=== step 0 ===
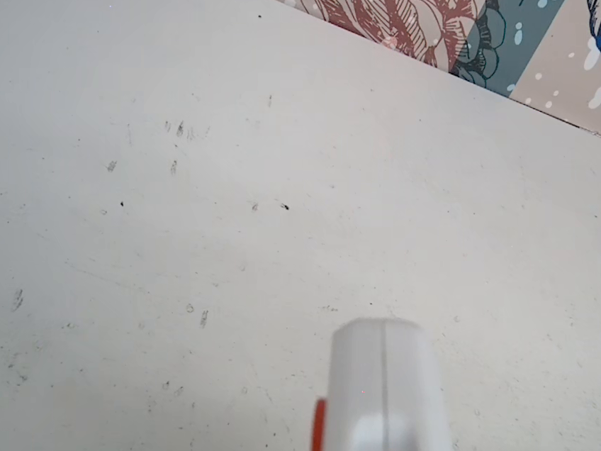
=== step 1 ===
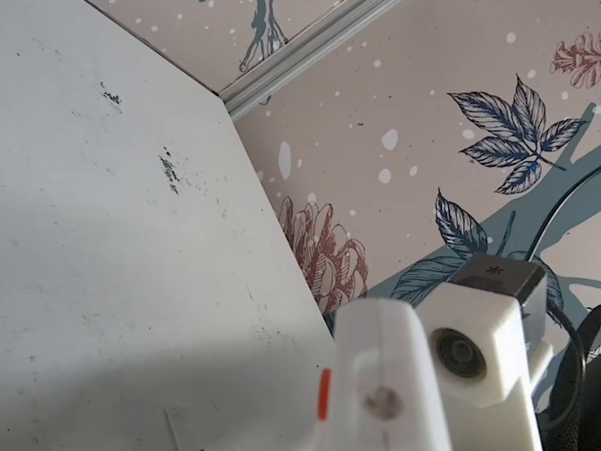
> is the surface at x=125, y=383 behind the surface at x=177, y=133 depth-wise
No.
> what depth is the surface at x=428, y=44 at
About 33.2 inches.
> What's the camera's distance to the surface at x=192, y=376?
About 16.8 inches.
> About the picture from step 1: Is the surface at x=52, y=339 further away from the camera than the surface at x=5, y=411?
Yes.
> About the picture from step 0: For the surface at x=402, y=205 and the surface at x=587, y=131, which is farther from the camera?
The surface at x=587, y=131.
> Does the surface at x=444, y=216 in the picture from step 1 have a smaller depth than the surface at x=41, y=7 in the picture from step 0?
No.
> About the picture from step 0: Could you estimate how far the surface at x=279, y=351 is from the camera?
About 12.1 inches.
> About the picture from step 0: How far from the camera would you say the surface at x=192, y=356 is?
About 11.5 inches.
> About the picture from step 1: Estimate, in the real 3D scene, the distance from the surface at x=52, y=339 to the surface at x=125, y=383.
About 2.3 inches.
